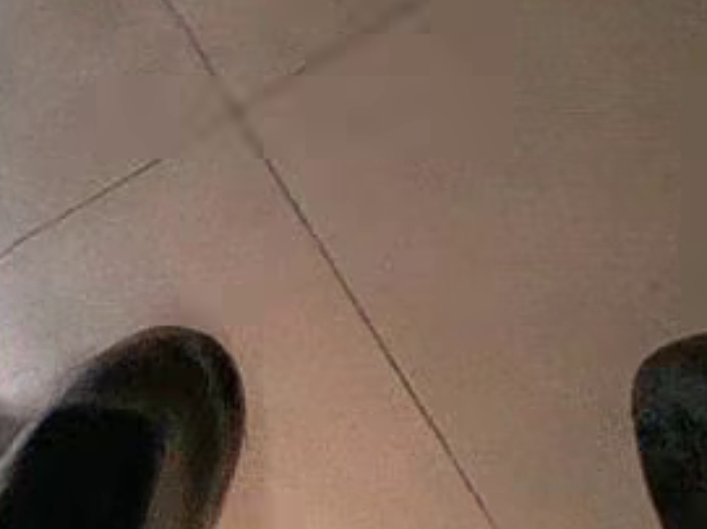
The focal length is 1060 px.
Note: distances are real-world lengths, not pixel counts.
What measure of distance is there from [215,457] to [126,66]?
22.55 inches

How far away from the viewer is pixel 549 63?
0.672m

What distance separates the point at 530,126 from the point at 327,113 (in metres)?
0.130

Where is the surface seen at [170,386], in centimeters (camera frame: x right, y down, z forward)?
(-1.5, 1.0, 8.5)

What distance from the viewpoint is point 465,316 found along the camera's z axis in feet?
2.192

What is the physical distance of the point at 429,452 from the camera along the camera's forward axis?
669 millimetres

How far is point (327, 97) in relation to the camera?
0.653 metres

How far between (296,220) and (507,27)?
0.181 meters

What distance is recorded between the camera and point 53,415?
0.078 metres

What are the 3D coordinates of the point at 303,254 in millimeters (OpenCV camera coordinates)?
(-31, -6, 654)

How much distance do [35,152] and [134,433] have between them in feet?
1.924

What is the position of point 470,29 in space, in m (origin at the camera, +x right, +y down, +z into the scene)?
(0.074, -0.147, 0.664)

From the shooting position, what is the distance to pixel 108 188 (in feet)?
2.088

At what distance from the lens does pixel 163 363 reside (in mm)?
89

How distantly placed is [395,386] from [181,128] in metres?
0.208

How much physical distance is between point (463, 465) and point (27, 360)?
0.913 feet

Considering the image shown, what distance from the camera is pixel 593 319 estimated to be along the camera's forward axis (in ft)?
2.229

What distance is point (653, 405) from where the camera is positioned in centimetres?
9.8
